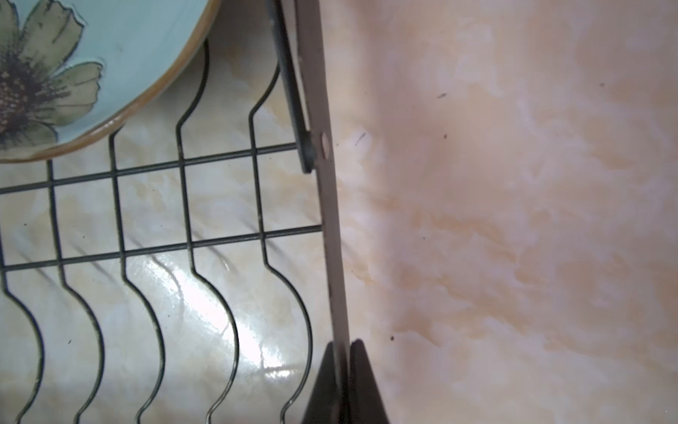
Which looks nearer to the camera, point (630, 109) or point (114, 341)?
point (630, 109)

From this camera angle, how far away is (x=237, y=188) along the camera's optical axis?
0.142 m

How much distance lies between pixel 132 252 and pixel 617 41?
0.291 meters

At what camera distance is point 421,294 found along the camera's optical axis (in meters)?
0.144

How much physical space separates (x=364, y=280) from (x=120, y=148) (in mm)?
154

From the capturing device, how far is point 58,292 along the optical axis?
16.0 cm

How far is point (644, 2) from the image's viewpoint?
0.131 meters

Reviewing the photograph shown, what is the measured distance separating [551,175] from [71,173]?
271 mm

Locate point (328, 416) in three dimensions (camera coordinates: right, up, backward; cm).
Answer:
(-0.3, -4.7, -6.3)

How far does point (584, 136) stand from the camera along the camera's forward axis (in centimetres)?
13.5

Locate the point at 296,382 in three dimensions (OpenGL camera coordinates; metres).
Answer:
(-0.025, -0.094, -0.152)

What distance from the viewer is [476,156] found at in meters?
0.140

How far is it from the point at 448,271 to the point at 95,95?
19.5 centimetres

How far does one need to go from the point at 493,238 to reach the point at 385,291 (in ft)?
0.216

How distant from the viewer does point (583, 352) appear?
0.137 meters

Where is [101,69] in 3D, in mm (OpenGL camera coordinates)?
(-113, 64, -123)

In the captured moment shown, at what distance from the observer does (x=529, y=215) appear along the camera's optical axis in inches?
5.43

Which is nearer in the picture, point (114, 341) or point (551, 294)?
point (551, 294)

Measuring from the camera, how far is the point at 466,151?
140mm

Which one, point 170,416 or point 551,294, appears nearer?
point 551,294

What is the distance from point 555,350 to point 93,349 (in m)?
0.272
